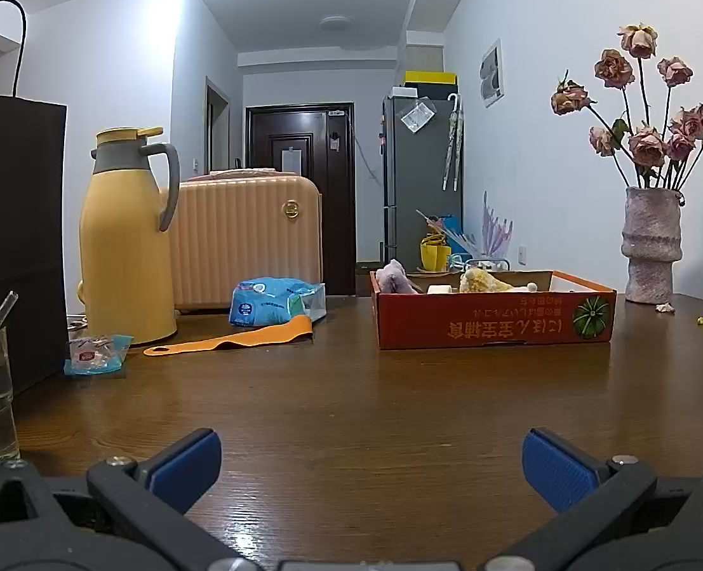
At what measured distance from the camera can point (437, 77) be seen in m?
3.348

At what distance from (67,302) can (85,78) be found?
158.7 centimetres

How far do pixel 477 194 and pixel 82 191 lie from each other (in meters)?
2.657

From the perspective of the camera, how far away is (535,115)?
6.391ft

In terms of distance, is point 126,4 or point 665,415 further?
point 126,4

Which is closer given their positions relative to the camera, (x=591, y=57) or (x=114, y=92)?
(x=591, y=57)

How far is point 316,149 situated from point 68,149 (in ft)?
9.133

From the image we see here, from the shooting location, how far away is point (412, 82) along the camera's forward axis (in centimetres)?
336.2

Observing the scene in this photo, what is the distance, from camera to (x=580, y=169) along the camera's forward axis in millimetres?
1572

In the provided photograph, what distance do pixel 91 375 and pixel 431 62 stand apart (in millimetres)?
4020

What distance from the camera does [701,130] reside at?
0.704 meters

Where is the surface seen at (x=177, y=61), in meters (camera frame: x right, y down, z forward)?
(-1.192, -1.538, 2.832)

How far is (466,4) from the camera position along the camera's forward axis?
2.858 meters

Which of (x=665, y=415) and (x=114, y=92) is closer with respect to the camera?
(x=665, y=415)

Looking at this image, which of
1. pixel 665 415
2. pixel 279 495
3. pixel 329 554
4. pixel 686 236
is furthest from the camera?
pixel 686 236

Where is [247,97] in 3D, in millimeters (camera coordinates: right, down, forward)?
(-1166, -2096, 4915)

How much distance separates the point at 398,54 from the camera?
4.573 metres

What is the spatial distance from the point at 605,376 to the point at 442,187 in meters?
3.051

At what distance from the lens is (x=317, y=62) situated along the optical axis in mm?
4724

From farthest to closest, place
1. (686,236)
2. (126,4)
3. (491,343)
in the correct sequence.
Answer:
1. (126,4)
2. (686,236)
3. (491,343)

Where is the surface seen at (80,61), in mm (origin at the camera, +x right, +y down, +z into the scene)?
(-1934, -1617, 2714)

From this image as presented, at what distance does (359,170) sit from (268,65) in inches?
60.68

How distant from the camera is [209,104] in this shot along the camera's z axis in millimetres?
3843
